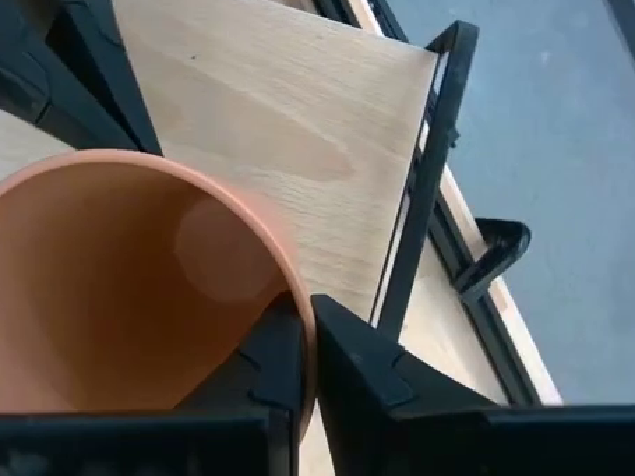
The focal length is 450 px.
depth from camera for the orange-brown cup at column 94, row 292 It's 0.135 m away.
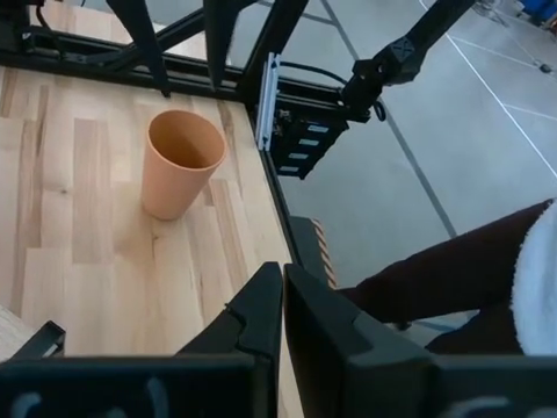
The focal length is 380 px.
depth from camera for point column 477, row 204 It's 2.579 m away.
